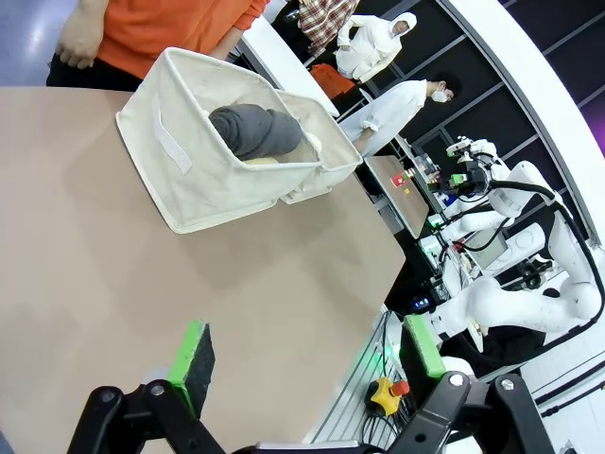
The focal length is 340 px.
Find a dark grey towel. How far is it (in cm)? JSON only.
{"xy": [255, 132], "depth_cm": 45.6}
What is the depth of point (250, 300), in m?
0.48
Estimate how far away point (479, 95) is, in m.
3.49
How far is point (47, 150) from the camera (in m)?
0.32
